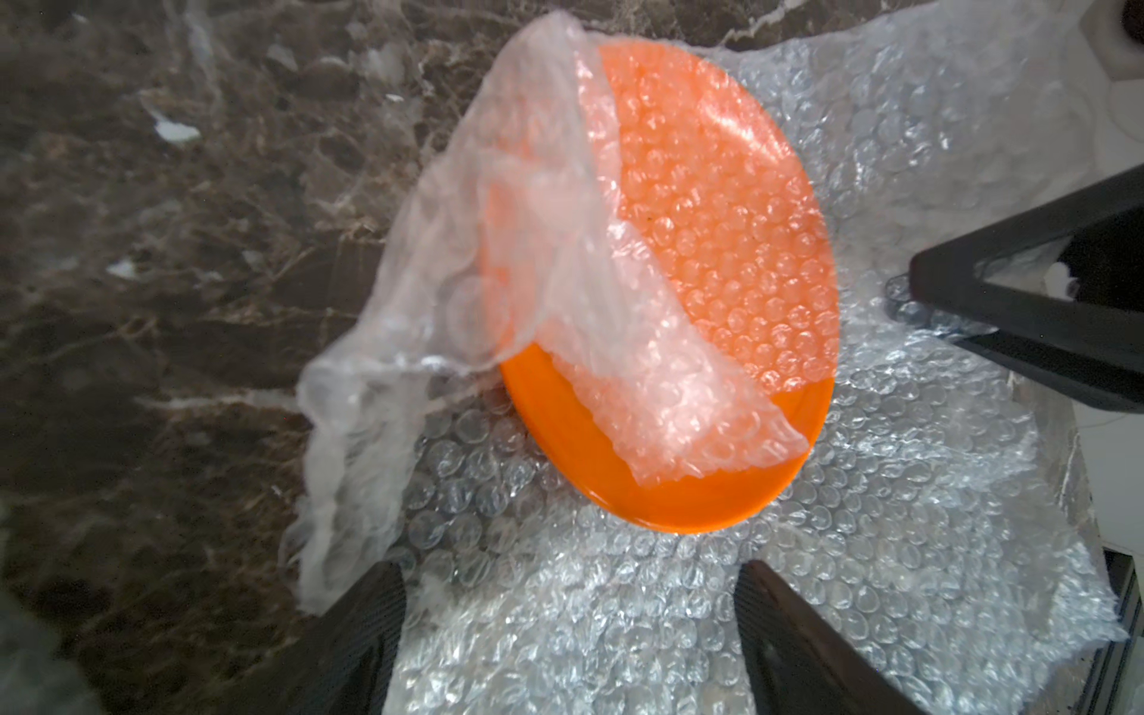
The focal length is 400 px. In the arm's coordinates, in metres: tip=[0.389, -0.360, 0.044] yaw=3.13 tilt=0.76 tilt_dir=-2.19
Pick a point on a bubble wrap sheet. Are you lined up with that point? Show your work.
Bubble wrap sheet: at (569, 612)
Where the gripper would land, going straight down: (523, 549)
Gap right in the image ≈ 0.016 m
Gap up in the image ≈ -0.020 m
Image right, in the arm's axes = (cos(yaw), sin(yaw)) = (cos(3.13), sin(3.13)) = (-1.000, 0.012)
Image up, in the arm's axes = (-sin(yaw), cos(yaw)) = (-0.012, -1.000)
Move = gap right × image right + gap up × image up = 0.016 × (-1.000, 0.012) + (-0.020) × (-0.012, -1.000) = (-0.016, 0.020) m
Target = tip + move = (0.389, -0.360) + (-0.016, 0.020) = (0.373, -0.340) m
Distance to move = √((-0.016)² + 0.020²) = 0.026 m
Lined up (within 0.02 m)? 0.026 ≥ 0.02, so no
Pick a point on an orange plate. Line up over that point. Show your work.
Orange plate: at (721, 204)
Where the gripper would land, going straight down: (523, 549)
Gap right in the image ≈ 0.066 m
Gap up in the image ≈ 0.108 m
Image right, in the arm's axes = (cos(yaw), sin(yaw)) = (cos(3.13), sin(3.13)) = (-1.000, 0.012)
Image up, in the arm's axes = (-sin(yaw), cos(yaw)) = (-0.012, -1.000)
Move = gap right × image right + gap up × image up = 0.066 × (-1.000, 0.012) + 0.108 × (-0.012, -1.000) = (-0.067, -0.107) m
Target = tip + move = (0.389, -0.360) + (-0.067, -0.107) = (0.322, -0.467) m
Distance to move = √((-0.067)² + (-0.107)²) = 0.126 m
Lined up already (within 0.02 m)? 0.126 ≥ 0.02, so no
